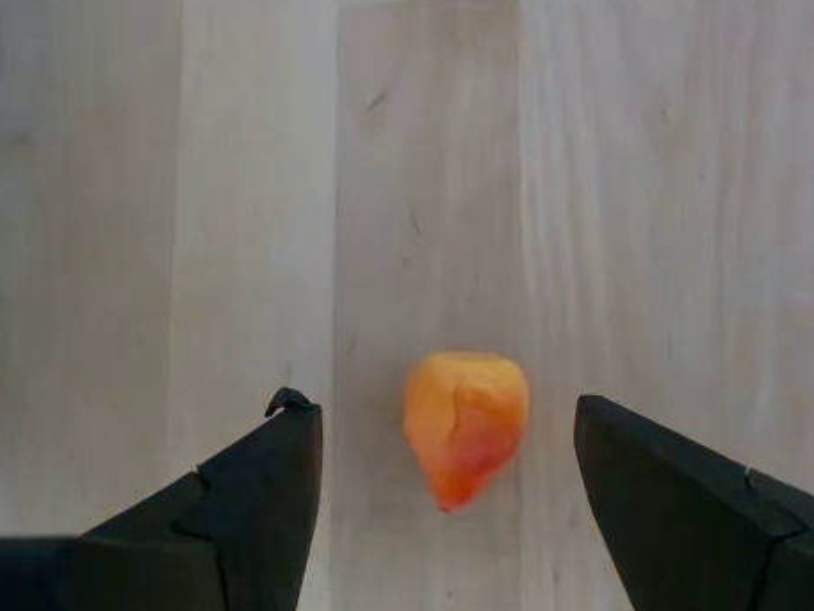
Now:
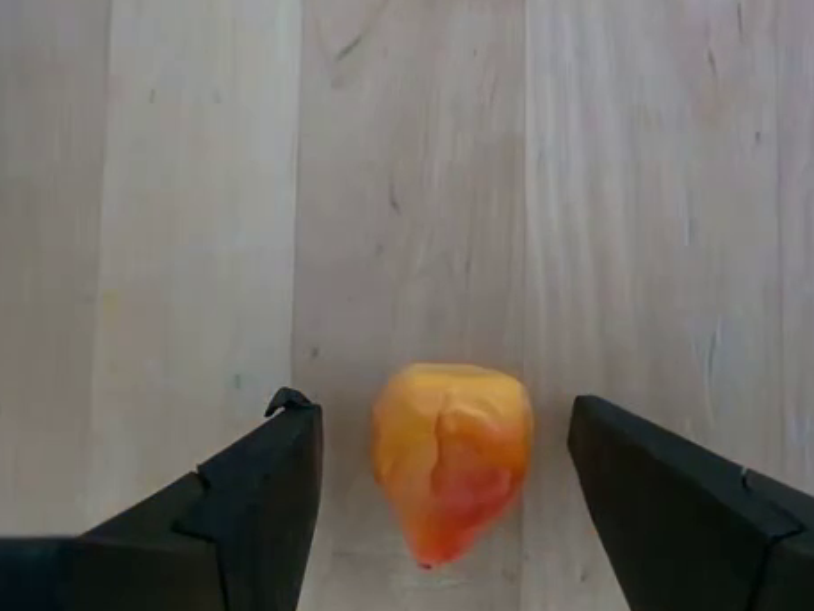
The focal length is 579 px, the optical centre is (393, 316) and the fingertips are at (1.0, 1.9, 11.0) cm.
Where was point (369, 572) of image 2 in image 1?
[398, 517]
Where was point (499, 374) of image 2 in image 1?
[501, 358]
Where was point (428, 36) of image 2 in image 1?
[440, 92]
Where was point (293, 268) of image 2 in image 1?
[333, 278]
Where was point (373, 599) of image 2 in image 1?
[402, 539]
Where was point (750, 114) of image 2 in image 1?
[696, 159]
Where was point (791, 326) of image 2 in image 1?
[731, 322]
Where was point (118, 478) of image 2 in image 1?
[185, 454]
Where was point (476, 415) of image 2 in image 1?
[484, 390]
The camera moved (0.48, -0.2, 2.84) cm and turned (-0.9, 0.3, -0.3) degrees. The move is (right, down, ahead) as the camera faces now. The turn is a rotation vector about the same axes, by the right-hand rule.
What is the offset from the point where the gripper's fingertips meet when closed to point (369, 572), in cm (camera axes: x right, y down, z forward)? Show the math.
Match in image 1: (398, 517)
Lens distortion: small
With the camera's turn undone = (398, 517) rotated by (0.9, -0.3, 0.3) degrees = (394, 507)
Disparity in y = 507 - 572 = -65 px
Pixels from centre = 507 - 316 = 191 px
Depth = (focal length * move down - pixels from centre * move ahead) / disparity = (579 * (-0.2) - 191 * 2.84) / (-65) = (-115.8 - 542.44) / (-65) = -658.24 / (-65) = 10.1 cm
Right of the camera = (x - centre x) * depth / focal length = (369 - 393) * 10.1 / 579 = -0.4 cm
Down from the camera = (y - centre y) * depth / focal length = (572 - 316) * 10.1 / 579 = 4.5 cm
From the fingertips = (right, down, depth) - fingertips = (-0.4, 4.5, 10.1) - (1.0, 1.9, 11.0) = (-1.4, 2.6, -0.9) cm
Would closing now pinch that exact spot? no
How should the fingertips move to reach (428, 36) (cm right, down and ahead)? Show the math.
Match in image 1: (440, 92)
Lens distortion: small
With the camera's turn undone = (440, 92) rotated by (0.9, -0.3, 0.3) degrees = (438, 82)
Disparity in y = 82 - 36 = 46 px
Pixels from centre = 82 - 316 = -234 px
Depth = (focal length * move down - pixels from centre * move ahead) / disparity = (579 * (-0.2) - (-234) * 2.84) / 46 = (-115.8 - (-664.56)) / 46 = 548.76 / 46 = 11.9 cm
Right of the camera = (x - centre x) * depth / focal length = (428 - 393) * 11.9 / 579 = 0.7 cm
Down from the camera = (y - centre y) * depth / focal length = (36 - 316) * 11.9 / 579 = -5.8 cm
From the fingertips = (right, down, depth) - fingertips = (0.7, -5.8, 11.9) - (1.0, 1.9, 11.0) = (-0.3, -7.7, 0.9) cm
Would closing now pinch that exact spot? no
